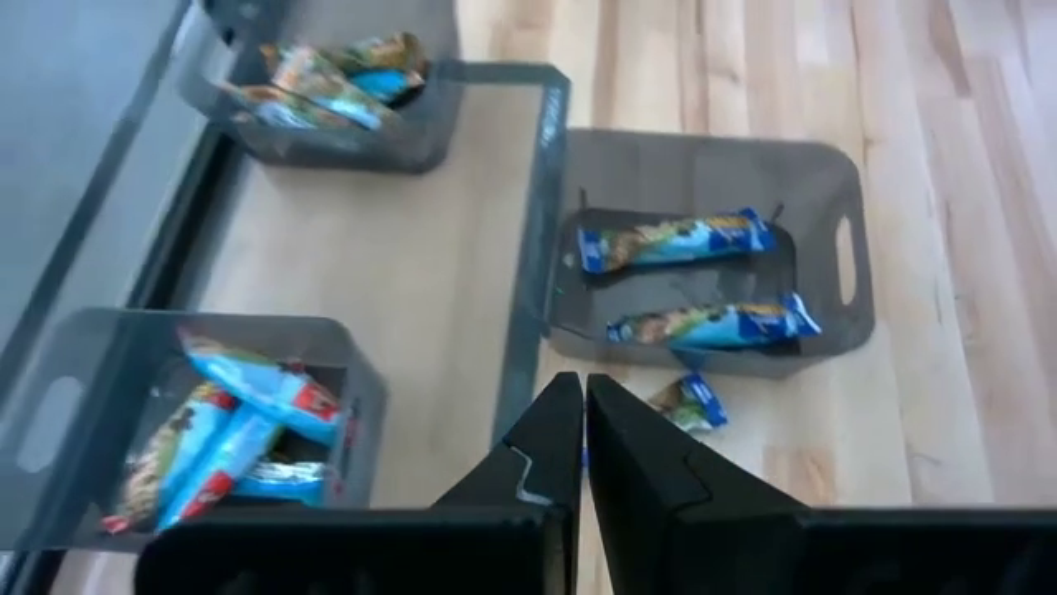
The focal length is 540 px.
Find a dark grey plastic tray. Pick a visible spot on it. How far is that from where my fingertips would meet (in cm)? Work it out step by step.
Where the fingertips would meet: at (582, 396), depth ≈ 11.0 cm
Dark grey plastic tray: at (644, 179), depth ≈ 38.5 cm
Ahead = object depth - fingertip depth = 38.5 - 11.0 = 27.5 cm
Right of the fingertips ≈ 7.0 cm
Down from the fingertips ≈ -10.8 cm
Distance = √(ahead² + right² + down²) = √(27.5² + 7.0² + (-10.8)²) = 30.4 cm
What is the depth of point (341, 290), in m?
0.409
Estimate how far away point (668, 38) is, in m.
0.480
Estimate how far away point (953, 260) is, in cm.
37.8
